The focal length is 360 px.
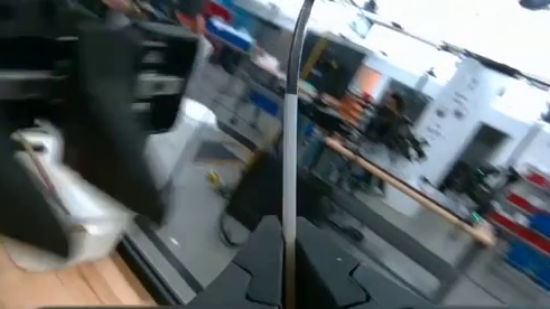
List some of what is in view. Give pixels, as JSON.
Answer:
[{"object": "slim utensil", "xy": [291, 99]}]

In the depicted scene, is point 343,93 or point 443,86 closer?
point 343,93

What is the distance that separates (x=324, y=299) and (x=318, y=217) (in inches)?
100.70

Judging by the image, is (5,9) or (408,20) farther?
(408,20)

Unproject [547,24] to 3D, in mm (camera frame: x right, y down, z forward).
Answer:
(2622, -1256, 3676)

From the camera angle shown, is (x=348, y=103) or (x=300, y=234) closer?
(x=300, y=234)

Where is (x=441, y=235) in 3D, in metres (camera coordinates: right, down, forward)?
(1.191, 0.583, 2.637)

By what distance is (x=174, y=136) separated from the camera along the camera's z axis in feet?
7.373

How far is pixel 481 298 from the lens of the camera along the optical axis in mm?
3359

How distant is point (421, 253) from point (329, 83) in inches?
57.20

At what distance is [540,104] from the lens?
3.675m

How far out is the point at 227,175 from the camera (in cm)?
327.3

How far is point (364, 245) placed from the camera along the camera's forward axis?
2737mm

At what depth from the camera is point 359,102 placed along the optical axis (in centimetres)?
310.0

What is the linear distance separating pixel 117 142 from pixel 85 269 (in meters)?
0.410

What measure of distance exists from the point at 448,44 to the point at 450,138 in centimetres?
98.8

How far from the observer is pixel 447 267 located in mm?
2307

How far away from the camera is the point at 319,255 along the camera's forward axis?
7.9 cm
